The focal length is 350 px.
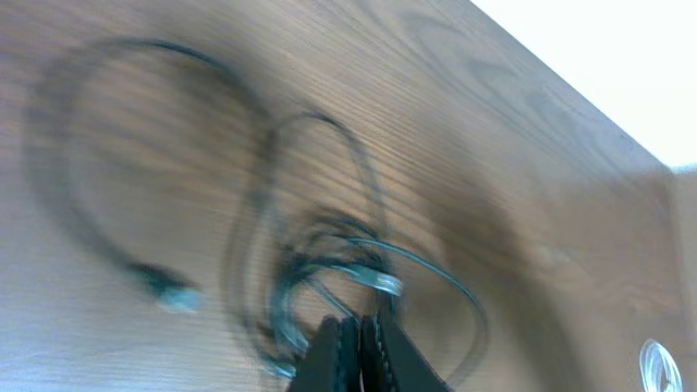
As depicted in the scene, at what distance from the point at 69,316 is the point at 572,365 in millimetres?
554

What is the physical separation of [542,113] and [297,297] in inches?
17.74

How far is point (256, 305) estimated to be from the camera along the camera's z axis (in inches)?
9.94

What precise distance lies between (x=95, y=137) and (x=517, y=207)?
438 mm

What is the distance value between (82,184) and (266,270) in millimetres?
126

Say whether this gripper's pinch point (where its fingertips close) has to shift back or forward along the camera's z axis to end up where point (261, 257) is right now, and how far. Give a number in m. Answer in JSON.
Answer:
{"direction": "forward", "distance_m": 0.164}

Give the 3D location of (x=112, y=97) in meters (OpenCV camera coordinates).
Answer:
(-0.150, -0.064, 0.220)

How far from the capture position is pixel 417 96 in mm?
372

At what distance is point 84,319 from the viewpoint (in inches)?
7.80

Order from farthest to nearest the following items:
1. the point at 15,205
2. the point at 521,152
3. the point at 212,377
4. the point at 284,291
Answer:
the point at 521,152
the point at 284,291
the point at 212,377
the point at 15,205

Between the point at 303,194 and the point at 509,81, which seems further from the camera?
the point at 509,81

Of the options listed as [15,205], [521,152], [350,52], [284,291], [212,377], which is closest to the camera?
[15,205]

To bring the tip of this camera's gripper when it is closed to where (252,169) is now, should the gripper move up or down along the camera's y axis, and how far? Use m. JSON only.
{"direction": "up", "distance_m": 0.055}

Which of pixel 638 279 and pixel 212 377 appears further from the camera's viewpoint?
pixel 638 279

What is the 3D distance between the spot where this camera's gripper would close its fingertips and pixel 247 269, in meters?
0.174

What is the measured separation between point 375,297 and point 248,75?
211 mm

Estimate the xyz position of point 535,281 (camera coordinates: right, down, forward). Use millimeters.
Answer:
(234, 106, 448)

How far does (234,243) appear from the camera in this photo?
24.9 cm

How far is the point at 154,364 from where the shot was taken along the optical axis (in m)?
0.214

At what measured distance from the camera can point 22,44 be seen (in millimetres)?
199

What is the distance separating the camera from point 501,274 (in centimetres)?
41.1

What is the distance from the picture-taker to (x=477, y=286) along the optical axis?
385 millimetres

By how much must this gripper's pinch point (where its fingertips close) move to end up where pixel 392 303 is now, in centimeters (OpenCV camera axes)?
(3.8, 6.1, 22.4)

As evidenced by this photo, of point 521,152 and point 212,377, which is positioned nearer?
point 212,377

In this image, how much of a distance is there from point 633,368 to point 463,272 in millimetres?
434

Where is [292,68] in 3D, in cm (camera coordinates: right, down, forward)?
(-5.0, -10.9, 29.4)

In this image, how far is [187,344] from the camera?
0.225m
